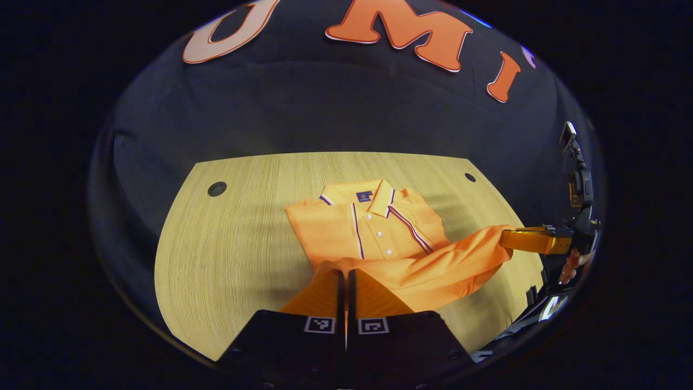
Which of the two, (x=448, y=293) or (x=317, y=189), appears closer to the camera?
(x=448, y=293)

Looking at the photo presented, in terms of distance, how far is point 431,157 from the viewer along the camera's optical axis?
62.3 cm

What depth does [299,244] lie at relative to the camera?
1.005 feet

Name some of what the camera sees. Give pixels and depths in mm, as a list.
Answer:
- orange polo shirt (373,228): 351 mm
- wooden table (228,259): 253 mm

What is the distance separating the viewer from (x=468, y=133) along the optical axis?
535 millimetres

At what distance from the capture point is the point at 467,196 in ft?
1.590

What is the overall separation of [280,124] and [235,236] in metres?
0.340

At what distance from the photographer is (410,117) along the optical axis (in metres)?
0.453

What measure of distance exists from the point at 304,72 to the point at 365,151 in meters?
0.352

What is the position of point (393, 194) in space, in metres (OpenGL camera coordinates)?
(0.120, 0.014, -0.428)

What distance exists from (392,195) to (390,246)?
0.154 m

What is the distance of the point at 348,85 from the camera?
0.352 meters

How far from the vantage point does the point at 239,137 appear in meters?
0.401

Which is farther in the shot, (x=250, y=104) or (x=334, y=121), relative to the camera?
(x=334, y=121)

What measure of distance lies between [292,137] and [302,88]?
16.8 centimetres

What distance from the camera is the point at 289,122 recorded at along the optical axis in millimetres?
409

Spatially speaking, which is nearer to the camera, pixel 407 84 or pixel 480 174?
pixel 407 84

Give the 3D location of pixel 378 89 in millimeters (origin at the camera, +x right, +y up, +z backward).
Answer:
(86, 332, -370)
